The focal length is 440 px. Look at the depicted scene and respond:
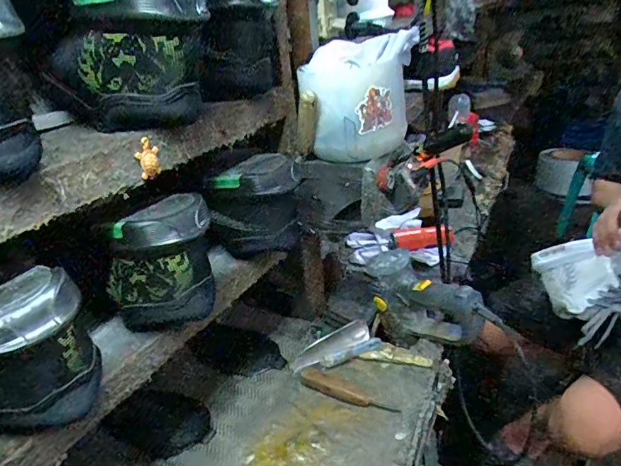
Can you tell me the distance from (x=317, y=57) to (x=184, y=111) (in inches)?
8.76

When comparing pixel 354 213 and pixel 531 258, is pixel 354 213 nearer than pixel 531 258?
Yes

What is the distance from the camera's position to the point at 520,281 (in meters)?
0.85

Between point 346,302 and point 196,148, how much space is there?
0.40 metres

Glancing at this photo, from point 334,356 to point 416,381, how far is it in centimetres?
12.4

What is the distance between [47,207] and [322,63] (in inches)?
15.08

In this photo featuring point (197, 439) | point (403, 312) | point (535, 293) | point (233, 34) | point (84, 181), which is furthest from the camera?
point (535, 293)

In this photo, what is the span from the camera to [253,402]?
0.63 meters

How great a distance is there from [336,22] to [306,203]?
0.856ft

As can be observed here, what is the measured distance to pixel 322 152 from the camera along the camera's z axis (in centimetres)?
60.5

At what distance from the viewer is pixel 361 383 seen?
0.64 meters

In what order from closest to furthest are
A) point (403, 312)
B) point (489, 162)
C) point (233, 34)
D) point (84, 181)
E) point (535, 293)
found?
1. point (84, 181)
2. point (233, 34)
3. point (403, 312)
4. point (535, 293)
5. point (489, 162)

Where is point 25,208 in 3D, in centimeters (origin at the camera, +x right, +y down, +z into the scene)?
(-20.9, -1.8, 32.6)

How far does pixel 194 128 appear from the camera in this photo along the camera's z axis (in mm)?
460

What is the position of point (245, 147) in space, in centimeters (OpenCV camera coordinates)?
(-7.9, -10.4, 54.3)

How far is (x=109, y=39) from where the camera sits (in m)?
0.38

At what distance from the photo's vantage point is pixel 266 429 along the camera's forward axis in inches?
22.87

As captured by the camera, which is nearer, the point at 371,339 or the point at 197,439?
the point at 197,439

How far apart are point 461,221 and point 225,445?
0.66 metres

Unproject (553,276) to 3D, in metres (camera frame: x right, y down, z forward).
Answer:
(0.442, 0.080, 0.810)

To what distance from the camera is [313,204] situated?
660mm

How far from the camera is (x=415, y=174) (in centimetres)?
63.3

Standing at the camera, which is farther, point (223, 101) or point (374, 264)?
point (374, 264)
